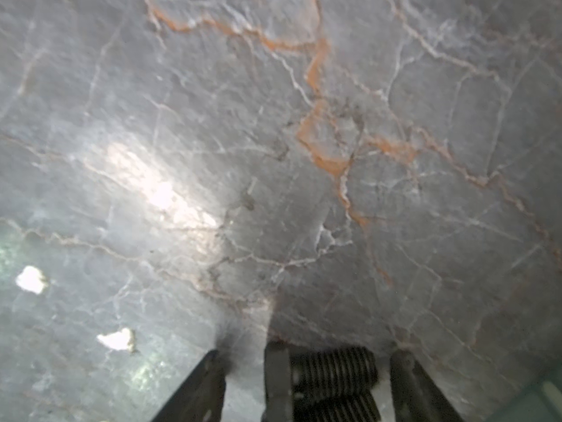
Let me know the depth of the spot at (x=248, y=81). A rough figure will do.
About 3 inches.

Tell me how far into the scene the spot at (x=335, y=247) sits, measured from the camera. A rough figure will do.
About 3 inches.

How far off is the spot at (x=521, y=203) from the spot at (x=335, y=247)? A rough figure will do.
About 2 inches.

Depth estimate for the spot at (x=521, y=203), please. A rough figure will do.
About 3 inches.

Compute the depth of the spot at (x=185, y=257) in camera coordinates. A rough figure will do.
About 3 inches.

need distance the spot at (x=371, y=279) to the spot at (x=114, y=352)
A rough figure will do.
About 3 inches.

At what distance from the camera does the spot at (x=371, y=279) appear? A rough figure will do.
About 3 inches.

